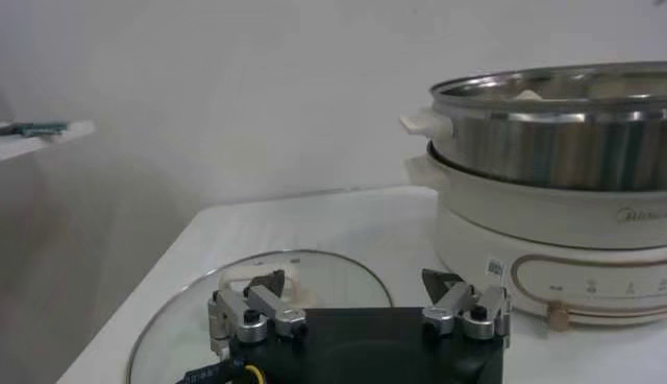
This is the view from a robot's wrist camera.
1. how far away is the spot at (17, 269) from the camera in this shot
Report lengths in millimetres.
~758 millimetres
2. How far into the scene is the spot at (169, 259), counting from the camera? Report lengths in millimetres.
~539 millimetres
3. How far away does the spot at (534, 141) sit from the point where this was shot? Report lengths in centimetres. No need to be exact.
~28 centimetres
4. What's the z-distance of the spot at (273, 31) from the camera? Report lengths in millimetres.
~603 millimetres
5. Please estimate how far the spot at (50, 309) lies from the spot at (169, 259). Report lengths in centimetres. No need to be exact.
~51 centimetres
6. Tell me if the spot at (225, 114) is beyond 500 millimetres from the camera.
yes
